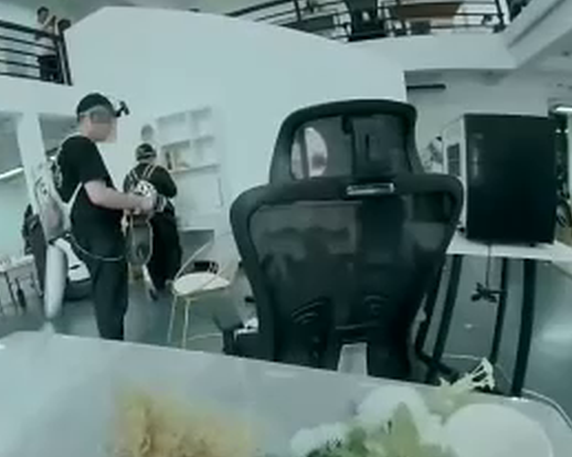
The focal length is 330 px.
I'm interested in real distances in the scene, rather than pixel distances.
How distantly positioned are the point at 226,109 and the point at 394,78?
168.8cm

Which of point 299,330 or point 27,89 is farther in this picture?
point 27,89

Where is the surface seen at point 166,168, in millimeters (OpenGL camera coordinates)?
(-1265, 700, -3586)

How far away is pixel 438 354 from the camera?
1.481m

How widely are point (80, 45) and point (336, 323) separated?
4.686 m

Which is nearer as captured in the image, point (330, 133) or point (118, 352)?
point (118, 352)

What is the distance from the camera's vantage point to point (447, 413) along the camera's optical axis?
0.285 meters

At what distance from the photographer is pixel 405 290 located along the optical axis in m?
0.801

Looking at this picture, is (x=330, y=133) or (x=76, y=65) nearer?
(x=330, y=133)

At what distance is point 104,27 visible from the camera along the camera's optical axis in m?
3.588

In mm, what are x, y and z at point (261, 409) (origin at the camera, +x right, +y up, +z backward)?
(-20, -246, -424)

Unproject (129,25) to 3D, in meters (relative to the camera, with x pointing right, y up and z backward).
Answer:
(-1.624, 2.530, -3.546)

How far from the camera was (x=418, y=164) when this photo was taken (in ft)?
2.461

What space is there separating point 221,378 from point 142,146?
3.585 m

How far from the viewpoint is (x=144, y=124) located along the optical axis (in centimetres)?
363.2

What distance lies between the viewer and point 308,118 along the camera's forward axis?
0.683 metres

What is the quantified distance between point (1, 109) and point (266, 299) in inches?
155.17

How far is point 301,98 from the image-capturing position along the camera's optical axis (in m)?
3.496

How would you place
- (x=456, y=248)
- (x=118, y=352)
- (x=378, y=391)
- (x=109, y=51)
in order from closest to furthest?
(x=378, y=391) → (x=118, y=352) → (x=456, y=248) → (x=109, y=51)

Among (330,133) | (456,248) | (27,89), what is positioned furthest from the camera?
(27,89)

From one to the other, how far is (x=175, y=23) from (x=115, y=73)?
2.997 feet

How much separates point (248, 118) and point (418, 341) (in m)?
2.701

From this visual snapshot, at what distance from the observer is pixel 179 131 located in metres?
3.602
